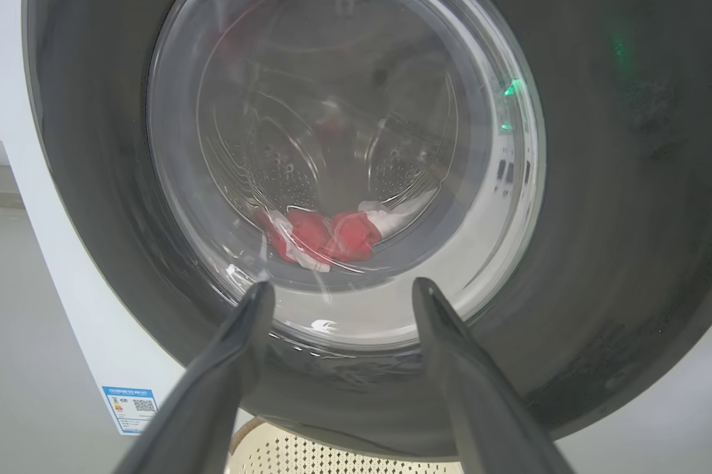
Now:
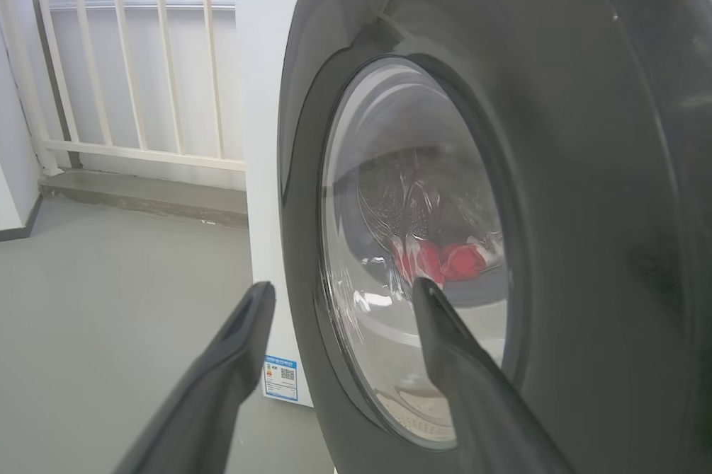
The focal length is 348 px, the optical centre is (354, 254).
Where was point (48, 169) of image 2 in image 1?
out of view
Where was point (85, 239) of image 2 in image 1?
out of view
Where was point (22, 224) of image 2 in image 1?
out of view
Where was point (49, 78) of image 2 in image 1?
out of view
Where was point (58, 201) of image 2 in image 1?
out of view
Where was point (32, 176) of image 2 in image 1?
out of view
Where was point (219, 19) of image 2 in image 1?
out of view
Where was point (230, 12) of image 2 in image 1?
out of view
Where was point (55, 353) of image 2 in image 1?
out of view
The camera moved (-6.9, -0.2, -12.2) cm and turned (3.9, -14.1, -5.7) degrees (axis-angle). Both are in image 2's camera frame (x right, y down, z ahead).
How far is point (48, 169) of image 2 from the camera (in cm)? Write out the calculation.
Match in image 1: out of view, so can't triangulate
Depth ≈ 165.0 cm
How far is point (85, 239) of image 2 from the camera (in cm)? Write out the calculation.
Match in image 1: out of view, so can't triangulate
Depth ≈ 131.7 cm
